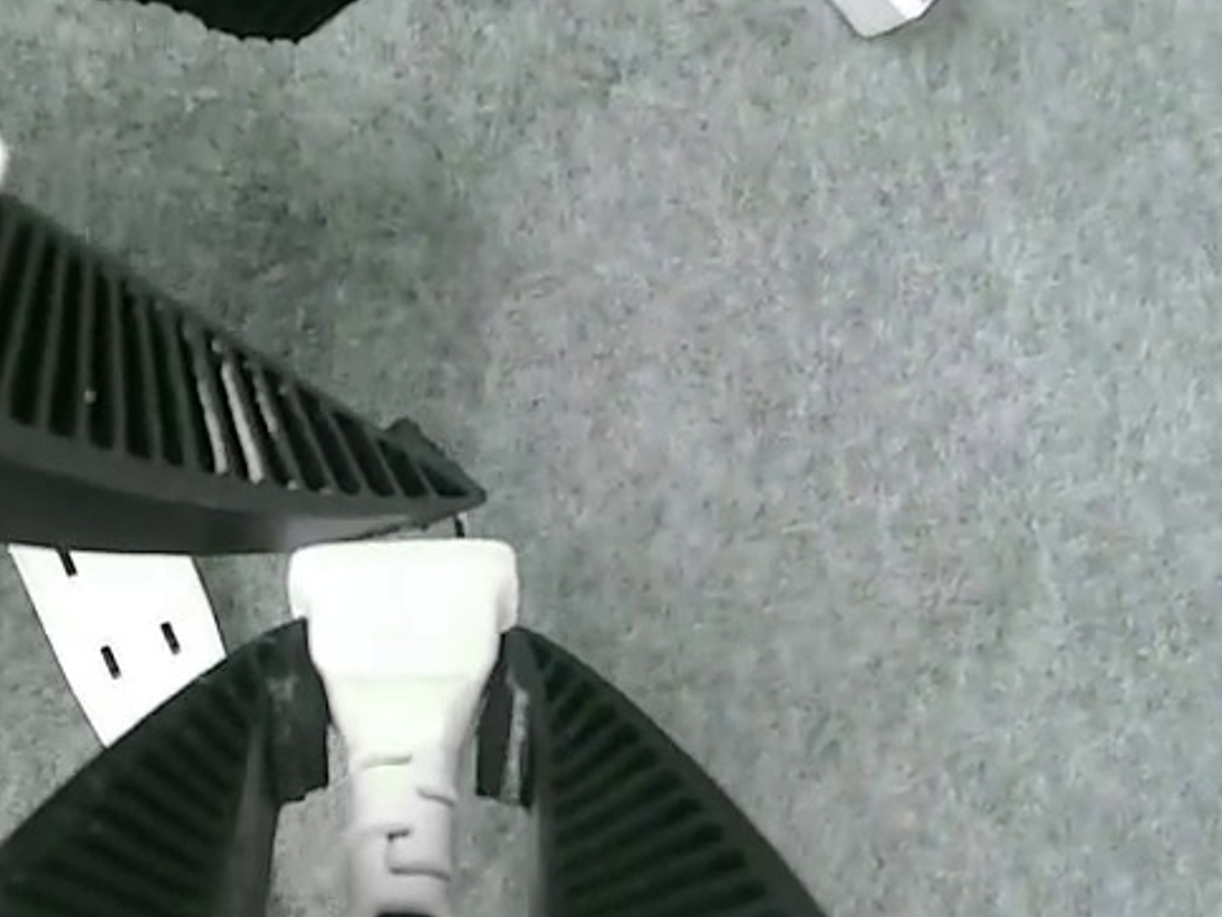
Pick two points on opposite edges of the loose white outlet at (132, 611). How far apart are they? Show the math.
True size ≈ 2.9 cm
Endpoints: (54, 648), (200, 580)
Size in pixels = √((200 − 54)² + (648 − 580)²) = 161 px
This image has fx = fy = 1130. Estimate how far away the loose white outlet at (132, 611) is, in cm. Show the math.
Distance = focal length × true size / size in pixels = 1130 × 2.9 / 161 = 20.4 cm
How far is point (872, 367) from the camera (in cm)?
28.9
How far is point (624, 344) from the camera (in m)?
0.266
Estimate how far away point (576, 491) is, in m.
0.266
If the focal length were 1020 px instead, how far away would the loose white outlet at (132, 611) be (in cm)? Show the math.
Distance = focal length × true size / size in pixels = 1020 × 2.9 / 161 = 18.4 cm
